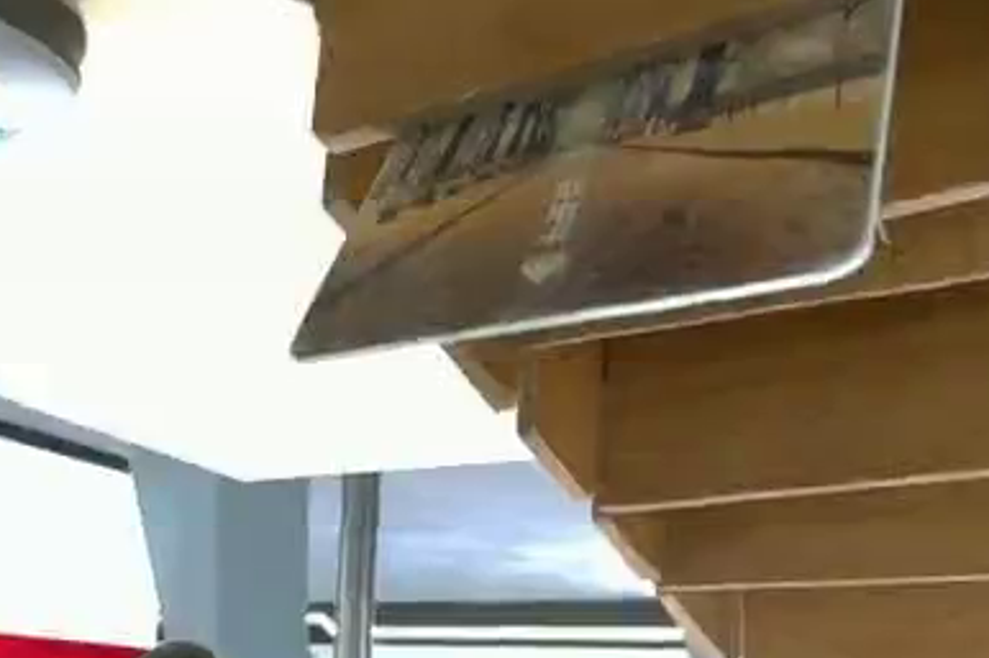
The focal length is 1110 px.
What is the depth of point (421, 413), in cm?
53.3
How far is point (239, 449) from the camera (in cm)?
63.2
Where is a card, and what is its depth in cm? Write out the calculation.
Location: (616, 177)
Opposite edges: (356, 227), (889, 127)
Apparent size = sqrt((889 - 356)**2 + (227 - 127)**2) = 542 px
Actual size ~ 5.3 cm
Distance = focal length * actual size / apparent size = 1110 * 5.3 / 542 = 10.9 cm
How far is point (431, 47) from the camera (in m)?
0.12
